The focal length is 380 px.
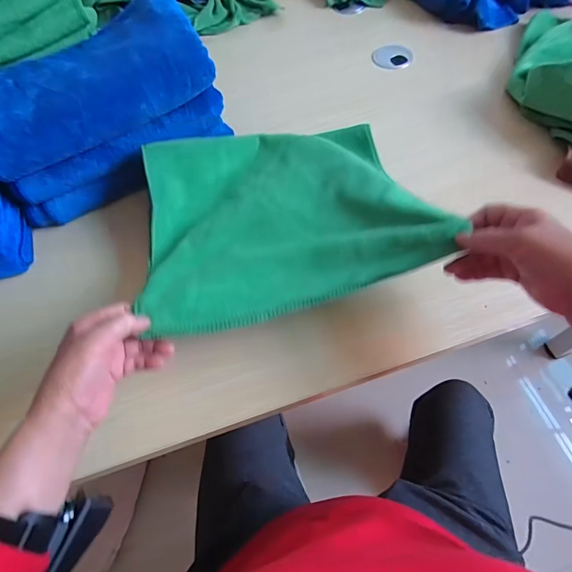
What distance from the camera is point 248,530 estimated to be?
17.01 inches

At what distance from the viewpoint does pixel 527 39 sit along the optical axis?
0.65 meters

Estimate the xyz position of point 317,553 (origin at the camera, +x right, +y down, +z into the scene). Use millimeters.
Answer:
(20, 173, 248)

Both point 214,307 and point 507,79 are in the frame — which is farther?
point 507,79

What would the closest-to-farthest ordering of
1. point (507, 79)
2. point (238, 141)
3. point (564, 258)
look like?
1. point (564, 258)
2. point (238, 141)
3. point (507, 79)

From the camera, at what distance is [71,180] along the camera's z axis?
491 mm

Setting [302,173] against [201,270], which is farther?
[302,173]

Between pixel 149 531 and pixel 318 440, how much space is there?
1.702 feet

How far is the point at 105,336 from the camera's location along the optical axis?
31.0 centimetres

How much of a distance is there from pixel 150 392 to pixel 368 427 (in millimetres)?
913

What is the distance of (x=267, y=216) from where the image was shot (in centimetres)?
45.1

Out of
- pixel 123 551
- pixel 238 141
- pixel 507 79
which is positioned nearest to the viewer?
pixel 238 141

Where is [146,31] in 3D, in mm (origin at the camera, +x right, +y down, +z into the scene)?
(-168, -307, 461)

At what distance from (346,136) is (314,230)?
194 millimetres

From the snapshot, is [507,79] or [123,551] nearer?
[507,79]

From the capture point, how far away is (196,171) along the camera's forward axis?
0.47 meters

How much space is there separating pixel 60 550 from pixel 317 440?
0.96 metres

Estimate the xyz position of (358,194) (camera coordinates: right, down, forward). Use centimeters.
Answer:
(8.3, -10.6, 43.9)

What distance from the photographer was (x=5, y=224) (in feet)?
1.54

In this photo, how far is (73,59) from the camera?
1.564 feet

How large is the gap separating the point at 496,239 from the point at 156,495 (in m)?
1.09

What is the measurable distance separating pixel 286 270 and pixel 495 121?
16.91 inches

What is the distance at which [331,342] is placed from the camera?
1.548 feet
